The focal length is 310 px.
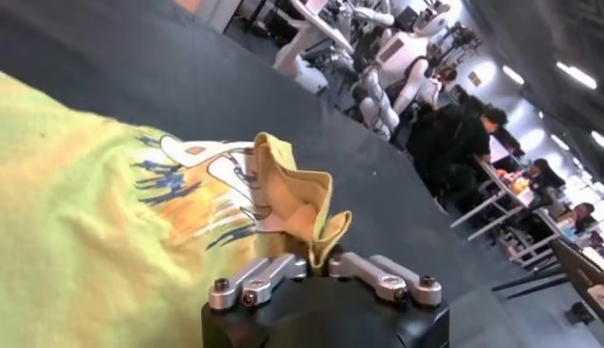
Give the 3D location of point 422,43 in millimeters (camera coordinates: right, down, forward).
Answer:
(730, -797, 1880)

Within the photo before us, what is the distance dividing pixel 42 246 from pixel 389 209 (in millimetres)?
451

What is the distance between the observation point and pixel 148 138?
25.8 cm

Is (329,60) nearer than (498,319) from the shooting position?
No

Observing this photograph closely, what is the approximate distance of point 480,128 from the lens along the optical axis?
2822 millimetres

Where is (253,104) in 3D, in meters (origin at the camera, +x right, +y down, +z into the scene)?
(-0.067, -0.096, 0.424)

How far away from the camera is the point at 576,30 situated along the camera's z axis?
4.85m

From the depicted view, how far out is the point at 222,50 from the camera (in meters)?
0.47

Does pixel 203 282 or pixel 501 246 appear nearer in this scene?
pixel 203 282

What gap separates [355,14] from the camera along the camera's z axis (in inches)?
99.57

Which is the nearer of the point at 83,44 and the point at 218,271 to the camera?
the point at 218,271

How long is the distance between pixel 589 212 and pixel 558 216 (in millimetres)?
270

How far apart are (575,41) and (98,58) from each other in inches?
264.73

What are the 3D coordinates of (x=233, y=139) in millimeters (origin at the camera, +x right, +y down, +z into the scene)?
(-76, -39, 342)

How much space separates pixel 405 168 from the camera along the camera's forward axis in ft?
2.41

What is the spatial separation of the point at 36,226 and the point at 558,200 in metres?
4.47

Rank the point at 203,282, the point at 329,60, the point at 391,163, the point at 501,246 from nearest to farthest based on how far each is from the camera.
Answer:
1. the point at 203,282
2. the point at 391,163
3. the point at 329,60
4. the point at 501,246

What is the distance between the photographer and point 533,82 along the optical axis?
214.28 inches

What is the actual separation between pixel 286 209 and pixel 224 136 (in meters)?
0.11

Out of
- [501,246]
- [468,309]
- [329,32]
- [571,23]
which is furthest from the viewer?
[571,23]

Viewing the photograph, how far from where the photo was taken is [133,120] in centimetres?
26.2

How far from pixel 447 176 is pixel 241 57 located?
3.03 metres

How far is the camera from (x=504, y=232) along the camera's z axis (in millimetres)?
3655
